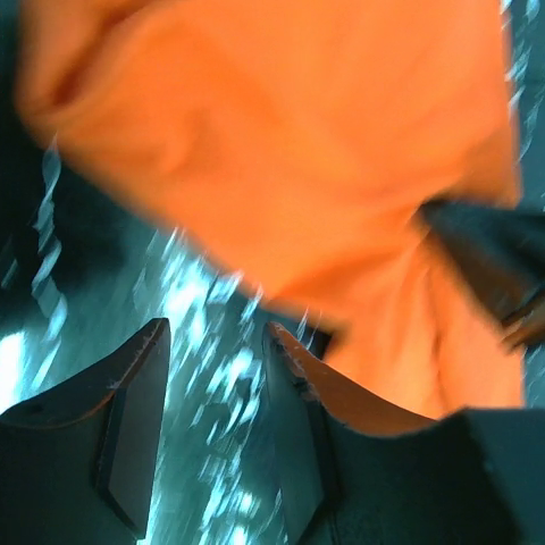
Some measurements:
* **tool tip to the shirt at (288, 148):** 9.0 centimetres.
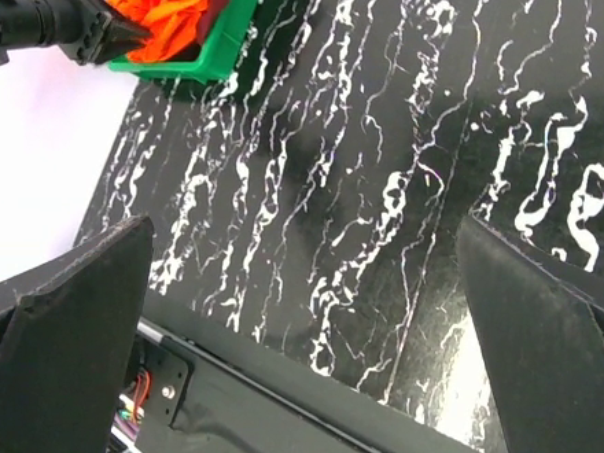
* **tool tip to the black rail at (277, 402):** 42.7 centimetres.
